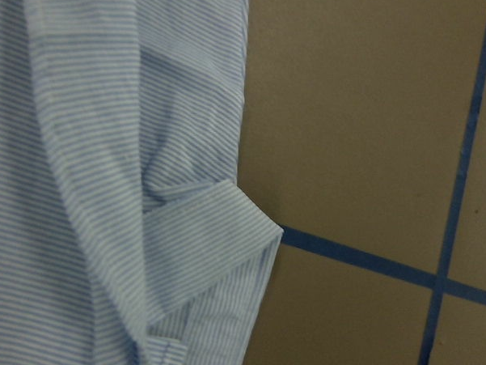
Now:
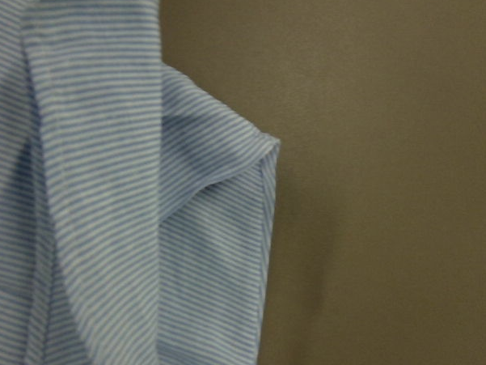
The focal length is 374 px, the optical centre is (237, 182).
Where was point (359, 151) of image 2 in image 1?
out of view
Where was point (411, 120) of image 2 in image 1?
out of view
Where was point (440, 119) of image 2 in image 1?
out of view
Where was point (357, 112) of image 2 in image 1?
out of view
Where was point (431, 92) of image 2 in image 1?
out of view
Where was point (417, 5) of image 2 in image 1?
out of view
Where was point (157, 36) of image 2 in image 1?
out of view
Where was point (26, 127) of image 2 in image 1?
out of view
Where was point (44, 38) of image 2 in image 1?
out of view
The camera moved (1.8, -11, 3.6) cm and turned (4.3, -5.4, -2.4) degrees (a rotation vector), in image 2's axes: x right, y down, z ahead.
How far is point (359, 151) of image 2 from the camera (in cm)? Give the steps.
Match in image 1: out of view, so can't triangulate
Estimated depth ≈ 20.4 cm
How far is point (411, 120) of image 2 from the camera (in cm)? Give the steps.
Match in image 1: out of view, so can't triangulate
Estimated depth ≈ 21.6 cm
